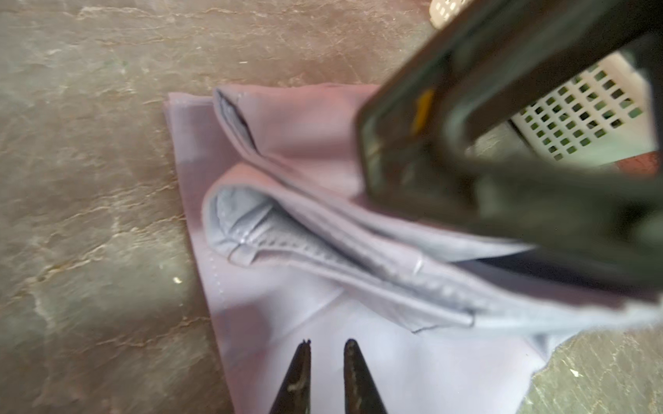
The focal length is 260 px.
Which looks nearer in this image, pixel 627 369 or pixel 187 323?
pixel 187 323

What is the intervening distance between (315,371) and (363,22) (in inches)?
13.06

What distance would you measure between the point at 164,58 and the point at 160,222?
0.380 feet

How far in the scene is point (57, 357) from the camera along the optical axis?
0.327ft

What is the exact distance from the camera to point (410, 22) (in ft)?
1.165

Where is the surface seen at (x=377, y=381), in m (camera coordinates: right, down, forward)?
(0.024, 0.087, 0.141)

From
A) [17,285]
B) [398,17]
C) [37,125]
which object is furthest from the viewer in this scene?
[398,17]

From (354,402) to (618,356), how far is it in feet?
0.957

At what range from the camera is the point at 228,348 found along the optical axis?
12.2 cm

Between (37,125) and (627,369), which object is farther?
(627,369)

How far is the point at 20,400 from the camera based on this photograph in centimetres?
9.2

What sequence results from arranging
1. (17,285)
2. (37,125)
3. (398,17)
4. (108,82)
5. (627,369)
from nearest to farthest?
(17,285) → (37,125) → (108,82) → (627,369) → (398,17)

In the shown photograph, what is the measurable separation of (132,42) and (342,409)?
24.5cm

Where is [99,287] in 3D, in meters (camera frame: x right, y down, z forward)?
(-0.102, 0.033, 0.113)

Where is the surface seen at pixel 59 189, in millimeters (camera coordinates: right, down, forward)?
(-130, -8, 123)

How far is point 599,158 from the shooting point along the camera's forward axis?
0.900 feet

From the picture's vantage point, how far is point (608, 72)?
23.8 centimetres

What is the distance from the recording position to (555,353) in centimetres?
19.9

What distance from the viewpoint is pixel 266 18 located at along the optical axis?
0.241m

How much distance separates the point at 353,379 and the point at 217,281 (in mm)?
86

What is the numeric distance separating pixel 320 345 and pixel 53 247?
5.07 inches

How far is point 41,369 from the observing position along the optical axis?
9.7 centimetres
